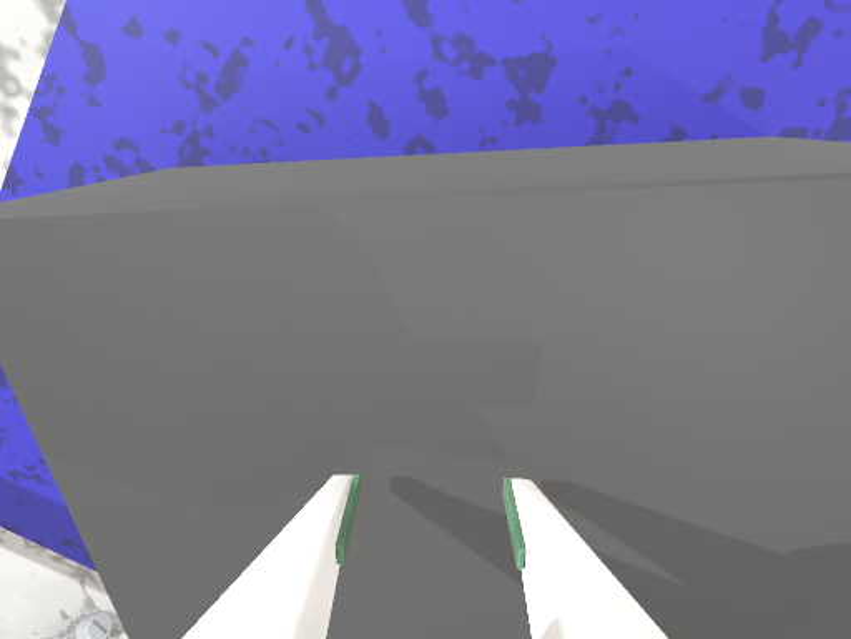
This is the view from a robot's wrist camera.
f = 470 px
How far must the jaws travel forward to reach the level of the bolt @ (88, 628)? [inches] Approximately 3.8 inches.
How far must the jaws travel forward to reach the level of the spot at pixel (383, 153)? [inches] Approximately 3.5 inches.
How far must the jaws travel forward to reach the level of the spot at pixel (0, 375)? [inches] Approximately 3.8 inches.
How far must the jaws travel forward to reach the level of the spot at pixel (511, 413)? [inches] Approximately 0.2 inches.
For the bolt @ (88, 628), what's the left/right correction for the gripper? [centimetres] Best guess: 18.2 centimetres left.
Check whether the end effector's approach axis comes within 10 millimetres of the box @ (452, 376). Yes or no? No
